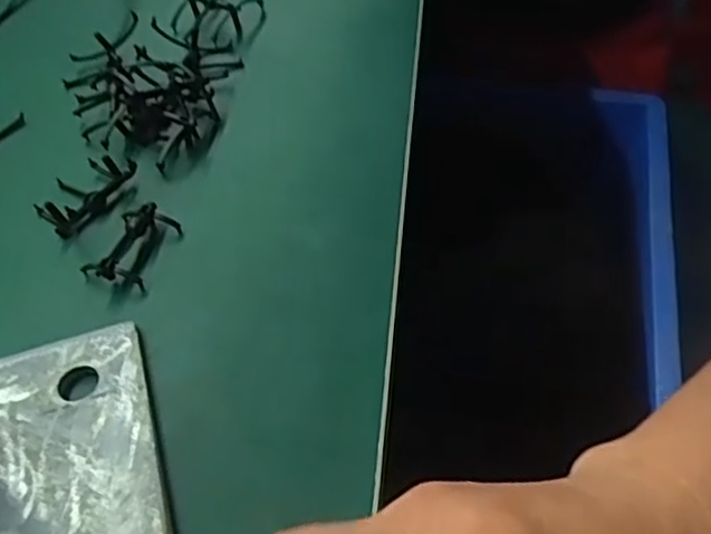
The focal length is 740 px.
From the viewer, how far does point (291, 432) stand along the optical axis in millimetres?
315

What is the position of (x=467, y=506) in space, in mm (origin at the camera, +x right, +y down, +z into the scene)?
(27, 58, 180)

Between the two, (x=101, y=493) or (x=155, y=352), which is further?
(x=155, y=352)

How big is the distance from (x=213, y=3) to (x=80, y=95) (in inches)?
4.56

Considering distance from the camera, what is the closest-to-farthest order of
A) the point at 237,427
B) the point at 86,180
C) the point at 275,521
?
the point at 275,521 → the point at 237,427 → the point at 86,180

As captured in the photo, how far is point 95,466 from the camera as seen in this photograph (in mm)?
302

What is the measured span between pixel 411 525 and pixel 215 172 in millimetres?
298

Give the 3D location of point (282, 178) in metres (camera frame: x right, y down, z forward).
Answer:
(-0.041, -0.050, 0.415)

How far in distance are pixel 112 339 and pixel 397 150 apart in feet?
0.589

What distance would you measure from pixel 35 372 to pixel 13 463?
0.045 meters

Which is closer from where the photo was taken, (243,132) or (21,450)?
(21,450)

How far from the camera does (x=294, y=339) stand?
1.124 feet

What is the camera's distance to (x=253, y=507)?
0.292 meters

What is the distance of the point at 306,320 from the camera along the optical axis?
0.347 metres

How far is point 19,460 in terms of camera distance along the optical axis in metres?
0.306

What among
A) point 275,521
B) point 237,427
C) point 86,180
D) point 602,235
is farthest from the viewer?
point 602,235

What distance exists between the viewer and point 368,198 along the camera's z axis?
39.0 centimetres

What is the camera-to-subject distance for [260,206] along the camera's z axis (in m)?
0.407

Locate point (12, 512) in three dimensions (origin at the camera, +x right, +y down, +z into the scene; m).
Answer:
(-0.135, 0.097, 0.292)

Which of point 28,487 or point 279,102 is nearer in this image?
point 28,487

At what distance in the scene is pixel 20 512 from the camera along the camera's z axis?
0.957 ft

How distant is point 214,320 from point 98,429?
7.4 cm

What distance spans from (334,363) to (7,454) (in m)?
0.142
